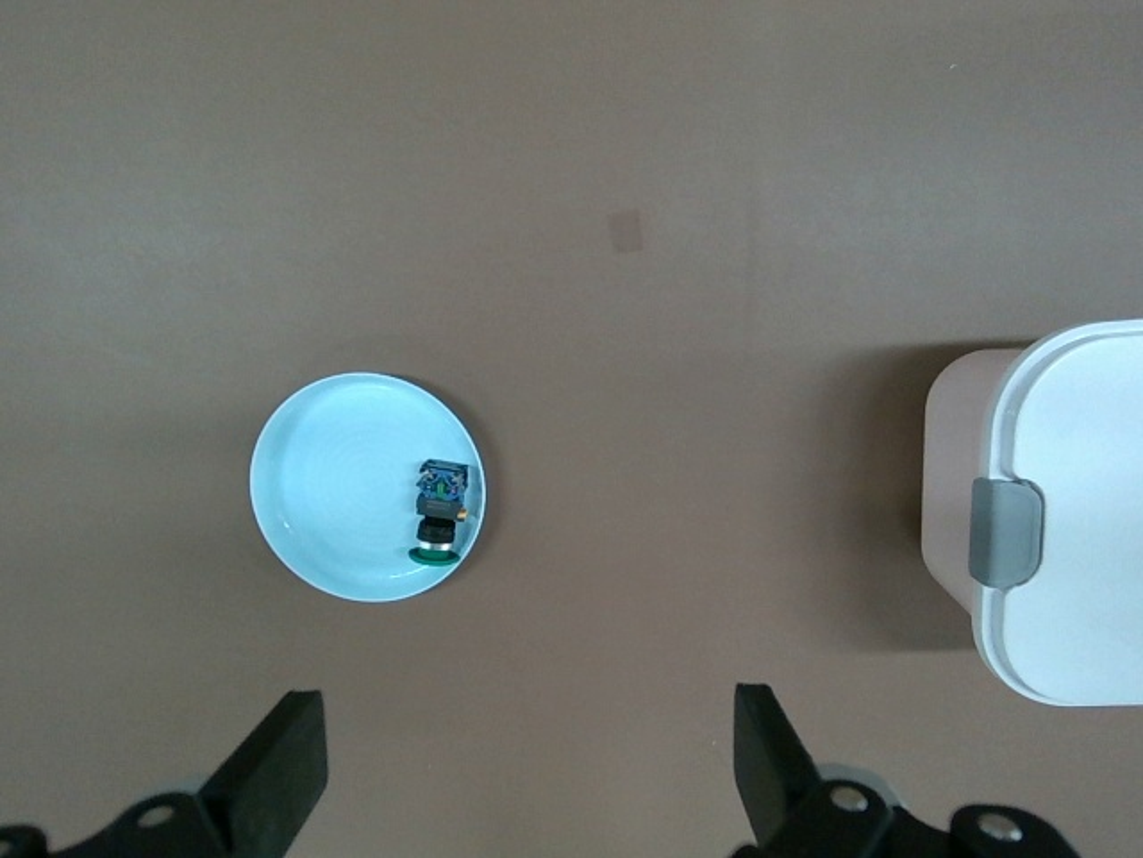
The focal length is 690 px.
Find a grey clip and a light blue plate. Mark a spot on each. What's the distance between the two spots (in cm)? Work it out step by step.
Grey clip: pixel (1006, 535), depth ≈ 40.1 cm
Light blue plate: pixel (343, 447), depth ≈ 55.1 cm
Difference across the image ≈ 43.9 cm
Depth difference = 55.1 - 40.1 = 15.0 cm
Total distance = sqrt(difference across the image^2 + depth difference^2) = sqrt(43.9^2 + 15.0^2) = 46.4 cm
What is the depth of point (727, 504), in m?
0.559
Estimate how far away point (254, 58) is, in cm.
50.2
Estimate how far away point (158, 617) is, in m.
0.580
